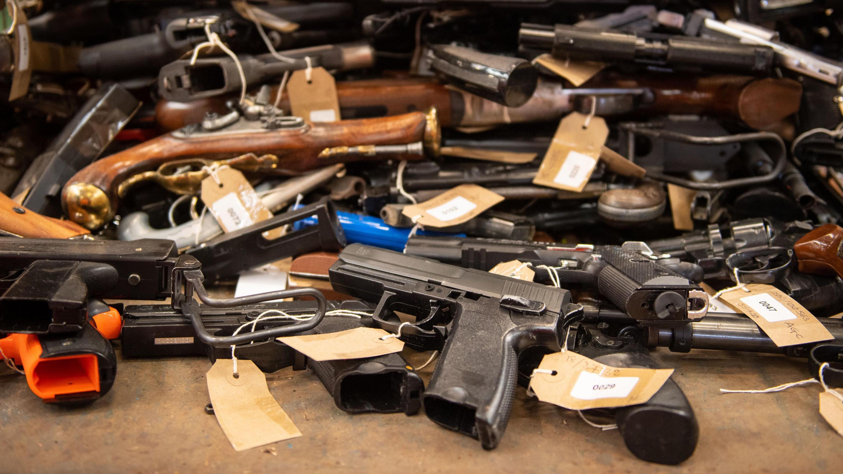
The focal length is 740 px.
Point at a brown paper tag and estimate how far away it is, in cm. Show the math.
Position in the image: (593, 383)
Edges: (531, 379), (663, 385)
Size in the image = sqrt((663 - 531)^2 + (385 - 379)^2) = 132 px
True size: about 10.1 cm
Distance = focal length * true size / size in the image = 740 * 10.1 / 132 = 56.6 cm
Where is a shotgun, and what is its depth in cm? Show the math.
Position in the image: (544, 101)
Edges: (155, 111), (797, 96)
Size in the image = sqrt((797 - 155)^2 + (111 - 96)^2) = 642 px
True size: about 74.4 cm
Distance = focal length * true size / size in the image = 740 * 74.4 / 642 = 85.8 cm
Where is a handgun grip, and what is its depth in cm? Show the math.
Position in the image: (477, 382)
Edges: (469, 434), (480, 306)
Size in the image = sqrt((480 - 469)^2 + (434 - 306)^2) = 128 px
True size: about 9.6 cm
Distance = focal length * true size / size in the image = 740 * 9.6 / 128 = 55.5 cm
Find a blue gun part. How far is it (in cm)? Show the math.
Position in the image: (372, 231)
Edges: (292, 224), (464, 236)
Size in the image = sqrt((464 - 292)^2 + (236 - 224)^2) = 172 px
True size: about 18.3 cm
Distance = focal length * true size / size in the image = 740 * 18.3 / 172 = 78.7 cm
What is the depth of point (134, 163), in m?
0.79
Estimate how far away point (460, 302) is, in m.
0.60
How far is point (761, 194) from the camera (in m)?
0.79
